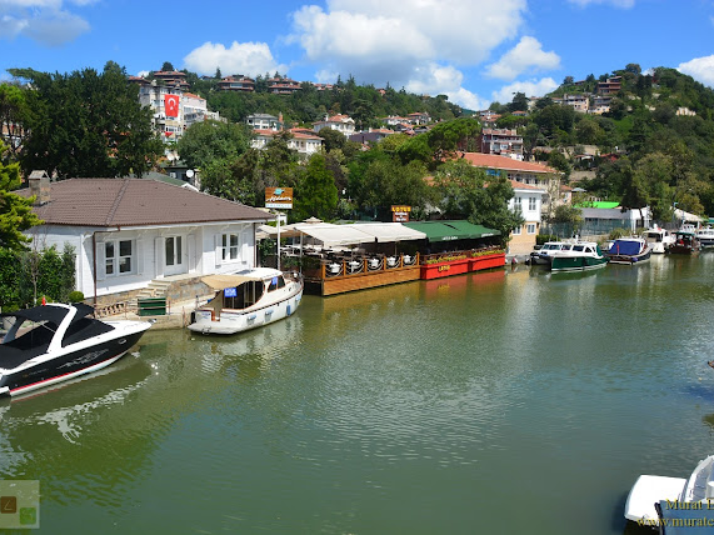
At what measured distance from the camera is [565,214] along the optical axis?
6012 centimetres

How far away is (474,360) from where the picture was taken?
2113 centimetres

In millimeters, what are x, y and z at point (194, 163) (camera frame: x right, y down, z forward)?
(-15627, -10044, 60999)

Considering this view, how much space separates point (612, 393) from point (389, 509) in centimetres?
928

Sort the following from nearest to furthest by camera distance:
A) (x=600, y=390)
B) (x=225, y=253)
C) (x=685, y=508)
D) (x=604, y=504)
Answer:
1. (x=685, y=508)
2. (x=604, y=504)
3. (x=600, y=390)
4. (x=225, y=253)

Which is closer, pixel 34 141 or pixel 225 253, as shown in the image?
pixel 225 253

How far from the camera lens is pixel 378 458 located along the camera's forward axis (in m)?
13.4

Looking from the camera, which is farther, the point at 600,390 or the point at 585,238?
the point at 585,238

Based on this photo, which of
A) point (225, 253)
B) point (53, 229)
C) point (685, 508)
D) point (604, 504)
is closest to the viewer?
point (685, 508)

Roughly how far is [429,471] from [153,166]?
1545 inches

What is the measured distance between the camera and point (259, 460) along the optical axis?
525 inches

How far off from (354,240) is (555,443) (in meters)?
21.1

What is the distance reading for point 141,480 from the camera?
1249cm

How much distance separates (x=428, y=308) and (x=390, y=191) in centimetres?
1899

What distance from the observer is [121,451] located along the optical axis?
45.3 feet

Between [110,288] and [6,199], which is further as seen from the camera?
[110,288]

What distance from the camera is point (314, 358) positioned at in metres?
21.1

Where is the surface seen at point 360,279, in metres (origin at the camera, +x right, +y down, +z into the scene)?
(0.21, 0.64, 34.04)

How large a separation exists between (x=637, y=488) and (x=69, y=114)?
38.1 metres

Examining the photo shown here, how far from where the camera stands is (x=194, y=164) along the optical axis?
200 feet

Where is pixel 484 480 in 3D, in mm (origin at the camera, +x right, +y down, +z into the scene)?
(2531, 4229, 12445)

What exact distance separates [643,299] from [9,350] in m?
30.5

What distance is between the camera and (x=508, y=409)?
53.8ft
